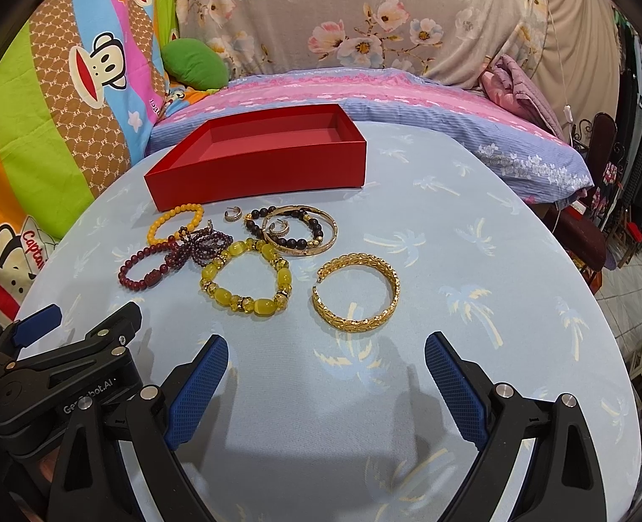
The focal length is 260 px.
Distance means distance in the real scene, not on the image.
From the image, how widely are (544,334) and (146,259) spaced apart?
0.335 meters

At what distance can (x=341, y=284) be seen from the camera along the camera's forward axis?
0.174 metres

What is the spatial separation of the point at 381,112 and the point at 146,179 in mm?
462

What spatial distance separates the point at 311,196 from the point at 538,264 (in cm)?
22.9

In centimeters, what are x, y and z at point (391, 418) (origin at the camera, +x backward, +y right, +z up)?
(-11.0, 3.5, -7.8)

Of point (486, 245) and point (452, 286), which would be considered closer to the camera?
point (452, 286)

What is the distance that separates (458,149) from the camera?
1.188ft

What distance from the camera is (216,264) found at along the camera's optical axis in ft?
0.615

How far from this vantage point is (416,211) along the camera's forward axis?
230mm

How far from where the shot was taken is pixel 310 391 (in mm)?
124

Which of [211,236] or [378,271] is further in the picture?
[211,236]

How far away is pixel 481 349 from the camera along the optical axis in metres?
0.130

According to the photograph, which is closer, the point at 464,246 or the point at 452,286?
the point at 452,286

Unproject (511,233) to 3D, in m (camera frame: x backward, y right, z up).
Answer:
(-0.205, 0.186, 0.029)

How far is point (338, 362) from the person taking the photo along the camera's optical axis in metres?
0.135

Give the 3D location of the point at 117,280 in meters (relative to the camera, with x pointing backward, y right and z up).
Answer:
(-0.188, -0.189, -0.016)

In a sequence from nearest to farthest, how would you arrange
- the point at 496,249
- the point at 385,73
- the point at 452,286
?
the point at 452,286
the point at 496,249
the point at 385,73

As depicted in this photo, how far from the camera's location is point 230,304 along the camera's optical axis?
0.528ft

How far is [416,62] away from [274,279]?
1340 millimetres

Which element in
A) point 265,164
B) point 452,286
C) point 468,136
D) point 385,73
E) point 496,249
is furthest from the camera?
point 385,73

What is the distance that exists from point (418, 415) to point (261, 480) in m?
0.085

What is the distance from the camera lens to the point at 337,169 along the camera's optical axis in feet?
0.803

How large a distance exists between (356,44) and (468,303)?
4.228 feet
